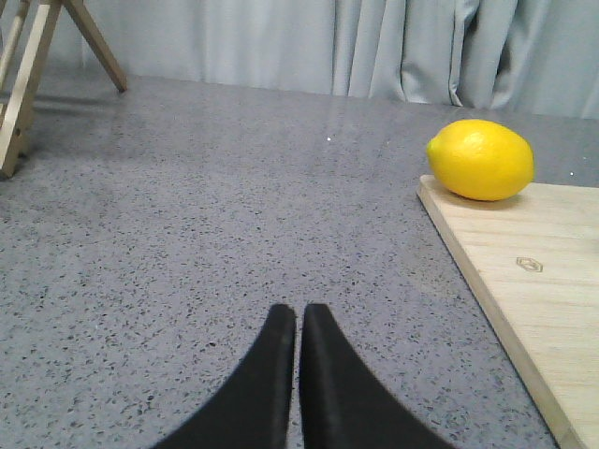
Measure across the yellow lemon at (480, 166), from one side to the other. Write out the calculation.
Real size ≈ 6.4 cm
Edge pixels: (480, 120), (480, 200)
Size in the image = 200 - 120 = 80 px
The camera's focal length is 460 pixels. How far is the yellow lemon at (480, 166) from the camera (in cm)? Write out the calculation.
Distance = focal length · real size / size in the image = 460 · 6.4 / 80 = 36.8 cm
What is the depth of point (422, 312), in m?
0.285
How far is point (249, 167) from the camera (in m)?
0.449
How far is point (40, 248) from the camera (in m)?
0.306
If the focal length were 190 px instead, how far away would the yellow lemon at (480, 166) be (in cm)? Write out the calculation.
Distance = focal length · real size / size in the image = 190 · 6.4 / 80 = 15.2 cm
